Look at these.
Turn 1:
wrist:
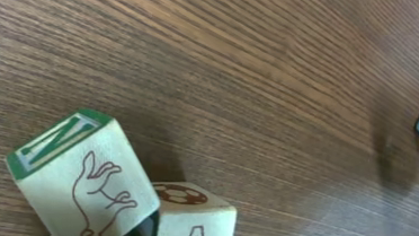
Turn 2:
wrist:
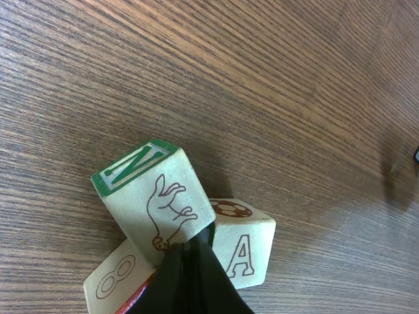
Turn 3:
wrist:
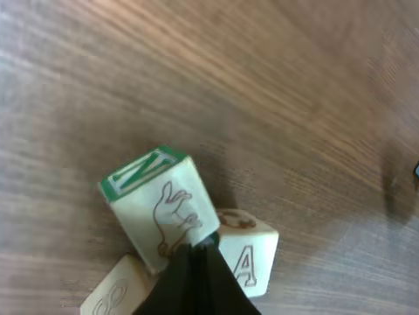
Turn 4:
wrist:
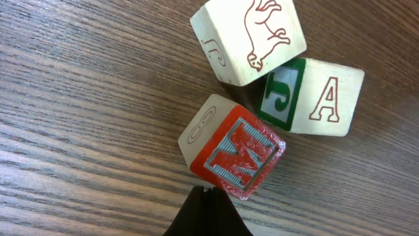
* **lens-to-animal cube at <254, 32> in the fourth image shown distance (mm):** 74
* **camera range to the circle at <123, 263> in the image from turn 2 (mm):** 105
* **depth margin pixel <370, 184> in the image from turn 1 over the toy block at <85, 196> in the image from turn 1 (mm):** 133
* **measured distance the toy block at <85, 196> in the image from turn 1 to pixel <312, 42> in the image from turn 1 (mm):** 128
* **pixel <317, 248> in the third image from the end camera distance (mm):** 183
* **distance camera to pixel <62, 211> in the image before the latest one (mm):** 104
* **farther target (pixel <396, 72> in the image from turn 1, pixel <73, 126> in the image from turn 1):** pixel <396, 72> in the image from turn 1
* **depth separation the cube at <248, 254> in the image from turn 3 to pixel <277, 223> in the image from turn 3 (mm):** 48
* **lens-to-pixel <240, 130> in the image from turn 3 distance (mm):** 136
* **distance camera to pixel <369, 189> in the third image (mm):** 197
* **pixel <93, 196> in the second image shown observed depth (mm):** 107
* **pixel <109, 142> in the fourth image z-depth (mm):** 99
